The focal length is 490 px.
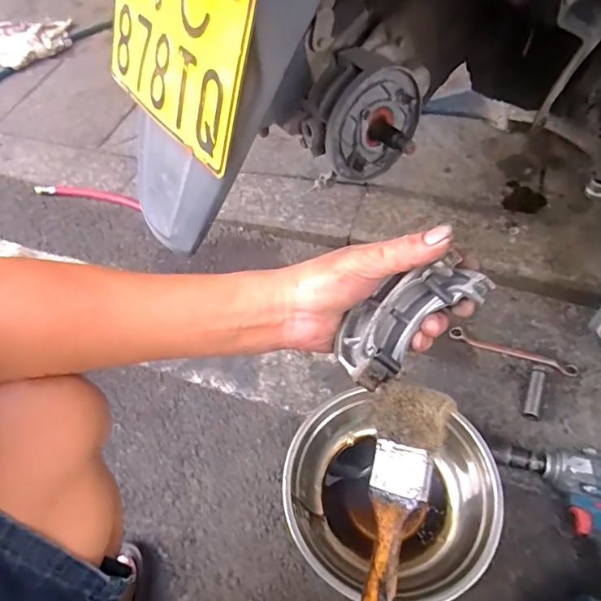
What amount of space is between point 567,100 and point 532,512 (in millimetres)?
515

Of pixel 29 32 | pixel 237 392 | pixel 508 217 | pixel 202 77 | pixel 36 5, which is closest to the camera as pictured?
pixel 202 77

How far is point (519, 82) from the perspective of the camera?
681mm

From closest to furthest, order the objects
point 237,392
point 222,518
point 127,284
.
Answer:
point 127,284
point 222,518
point 237,392

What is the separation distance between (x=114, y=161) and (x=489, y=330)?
2.689ft

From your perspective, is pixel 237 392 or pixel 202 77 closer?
pixel 202 77

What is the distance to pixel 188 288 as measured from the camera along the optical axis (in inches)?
13.22

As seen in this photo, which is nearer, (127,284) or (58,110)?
(127,284)

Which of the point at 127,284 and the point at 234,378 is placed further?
the point at 234,378

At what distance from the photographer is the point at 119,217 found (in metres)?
0.964

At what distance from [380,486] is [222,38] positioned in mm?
309

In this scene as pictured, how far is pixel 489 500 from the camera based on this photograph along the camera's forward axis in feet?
1.853

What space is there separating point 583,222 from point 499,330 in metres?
0.238

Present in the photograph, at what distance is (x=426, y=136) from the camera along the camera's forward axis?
3.123 feet

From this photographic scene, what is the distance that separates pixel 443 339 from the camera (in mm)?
759

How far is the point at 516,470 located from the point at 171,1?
0.656m

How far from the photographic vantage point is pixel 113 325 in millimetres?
316

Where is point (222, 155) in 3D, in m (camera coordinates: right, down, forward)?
(-0.059, -0.108, 0.366)

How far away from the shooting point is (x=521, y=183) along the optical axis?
86.3 centimetres

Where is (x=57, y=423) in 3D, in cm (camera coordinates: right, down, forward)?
(-14.9, 7.6, 30.1)

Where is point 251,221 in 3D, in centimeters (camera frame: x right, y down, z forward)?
(-8.8, -14.2, 88.0)

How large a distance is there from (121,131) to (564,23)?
0.887 meters

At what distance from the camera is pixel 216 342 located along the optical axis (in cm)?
33.9
